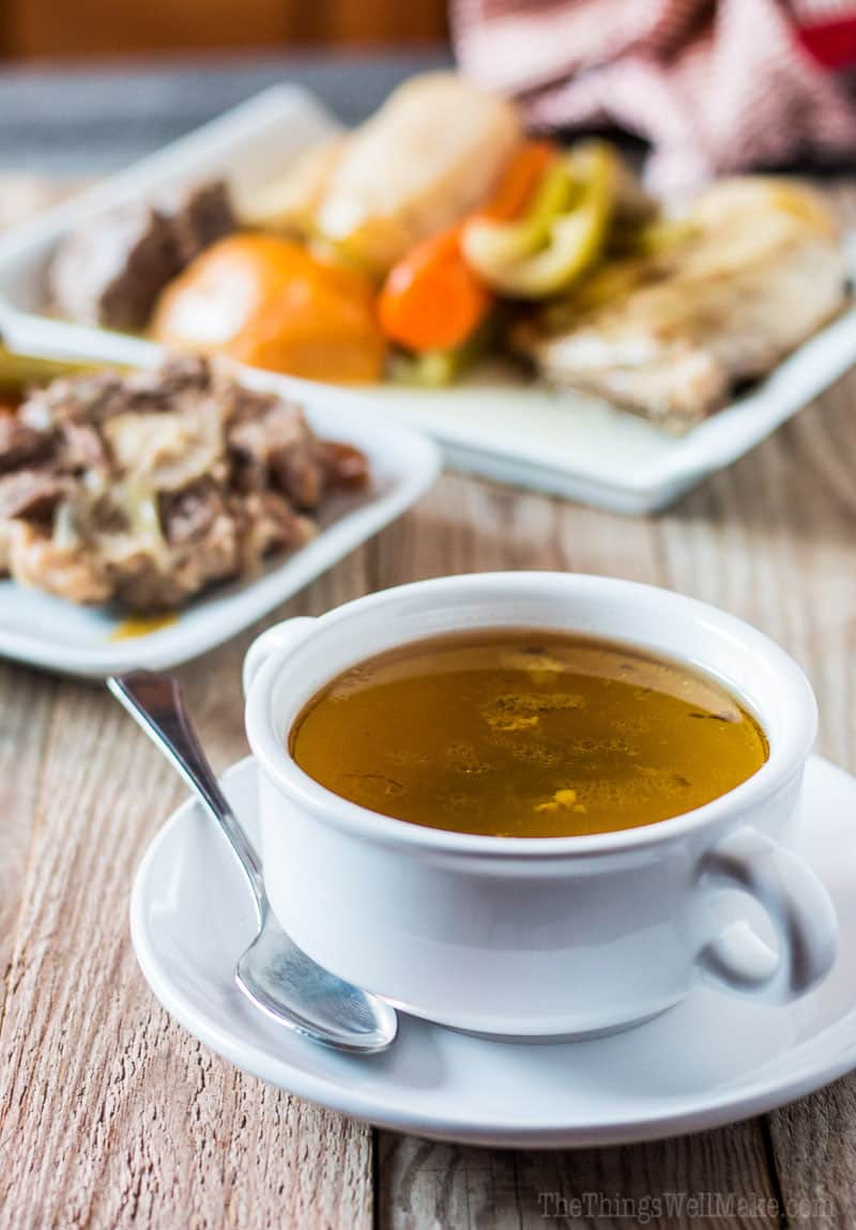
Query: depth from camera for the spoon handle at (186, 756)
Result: approximately 46.8 cm
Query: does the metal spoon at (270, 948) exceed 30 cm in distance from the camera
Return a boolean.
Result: true
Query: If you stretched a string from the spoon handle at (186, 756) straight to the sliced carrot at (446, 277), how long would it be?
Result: approximately 29.7 cm
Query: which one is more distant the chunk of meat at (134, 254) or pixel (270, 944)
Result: the chunk of meat at (134, 254)
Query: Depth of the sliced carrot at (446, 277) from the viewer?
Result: approximately 72.8 cm
